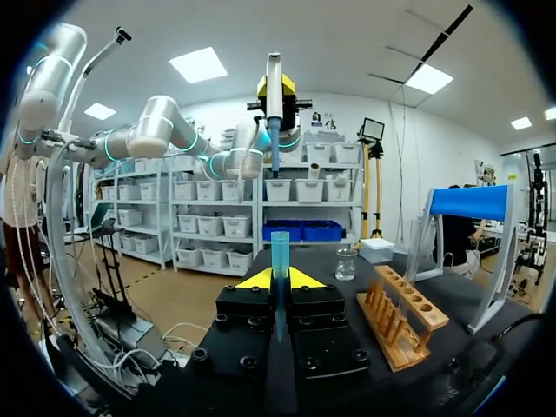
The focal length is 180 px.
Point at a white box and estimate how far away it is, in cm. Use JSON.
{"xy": [307, 188], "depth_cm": 185.9}
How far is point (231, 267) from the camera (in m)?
2.095
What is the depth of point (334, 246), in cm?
231.8
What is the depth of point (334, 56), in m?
1.553
